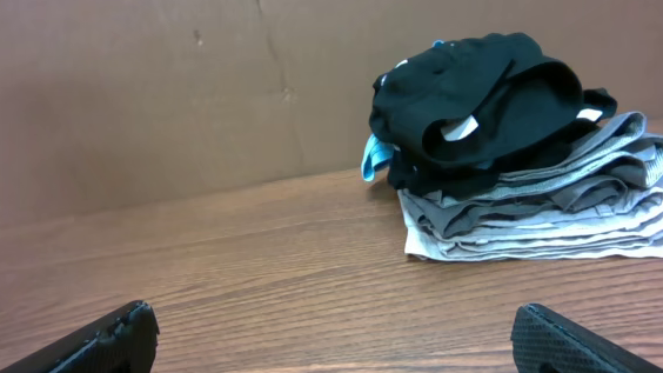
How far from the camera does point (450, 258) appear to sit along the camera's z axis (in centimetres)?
37.8

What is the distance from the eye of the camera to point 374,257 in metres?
0.416

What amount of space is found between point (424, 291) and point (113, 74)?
54.8cm

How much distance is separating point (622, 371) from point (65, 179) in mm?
805

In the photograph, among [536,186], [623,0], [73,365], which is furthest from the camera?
[623,0]

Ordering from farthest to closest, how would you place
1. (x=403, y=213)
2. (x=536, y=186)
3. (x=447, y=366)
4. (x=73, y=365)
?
(x=403, y=213) > (x=536, y=186) > (x=447, y=366) > (x=73, y=365)

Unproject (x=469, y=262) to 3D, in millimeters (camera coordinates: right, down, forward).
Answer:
(137, 76, 377)

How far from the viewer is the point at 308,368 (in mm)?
306

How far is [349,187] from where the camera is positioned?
579 mm

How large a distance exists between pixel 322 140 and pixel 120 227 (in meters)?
0.360

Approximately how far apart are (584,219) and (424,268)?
0.160m

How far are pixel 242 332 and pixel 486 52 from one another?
35.8cm

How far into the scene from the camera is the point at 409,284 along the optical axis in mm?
367

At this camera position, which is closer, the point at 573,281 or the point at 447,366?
the point at 447,366

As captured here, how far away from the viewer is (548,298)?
31.7 centimetres

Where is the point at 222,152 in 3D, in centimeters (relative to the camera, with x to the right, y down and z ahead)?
(-18.2, -5.7, 64.0)

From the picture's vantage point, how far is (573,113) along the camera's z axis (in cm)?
32.8

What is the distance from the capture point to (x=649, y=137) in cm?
34.6

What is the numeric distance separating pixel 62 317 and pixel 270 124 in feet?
1.222

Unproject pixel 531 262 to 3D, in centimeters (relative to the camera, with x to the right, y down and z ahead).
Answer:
(19.0, 7.2, 35.9)

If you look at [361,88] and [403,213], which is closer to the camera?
[403,213]

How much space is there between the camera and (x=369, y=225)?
47.6 cm

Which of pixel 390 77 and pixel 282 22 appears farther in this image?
pixel 282 22
